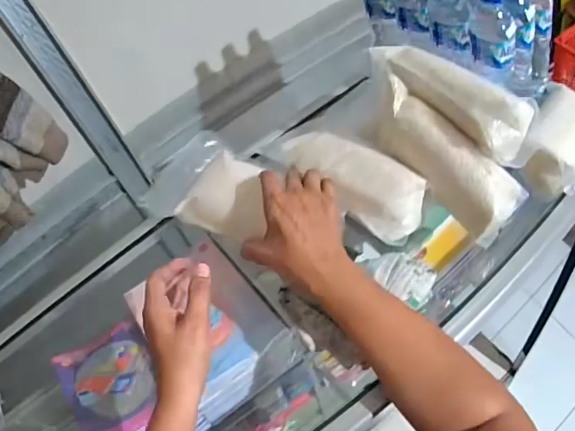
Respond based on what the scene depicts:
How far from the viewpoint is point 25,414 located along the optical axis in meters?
0.783

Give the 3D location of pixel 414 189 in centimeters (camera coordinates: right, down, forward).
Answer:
(14.6, -3.3, 53.7)

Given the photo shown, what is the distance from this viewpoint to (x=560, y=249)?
5.156ft

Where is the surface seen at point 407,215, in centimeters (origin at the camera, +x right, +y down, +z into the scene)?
(14.3, -0.4, 55.3)

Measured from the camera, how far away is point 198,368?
0.413 metres

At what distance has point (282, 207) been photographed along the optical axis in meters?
0.513

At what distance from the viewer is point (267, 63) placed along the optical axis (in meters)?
1.401

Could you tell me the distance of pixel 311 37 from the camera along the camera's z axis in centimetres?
130.3

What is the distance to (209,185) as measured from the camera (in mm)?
614

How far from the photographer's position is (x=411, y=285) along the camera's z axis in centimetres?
51.8

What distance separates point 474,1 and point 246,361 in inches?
22.17

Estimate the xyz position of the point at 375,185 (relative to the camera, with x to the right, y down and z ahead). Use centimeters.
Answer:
(10.3, -3.6, 54.9)

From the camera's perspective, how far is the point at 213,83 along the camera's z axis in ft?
4.198
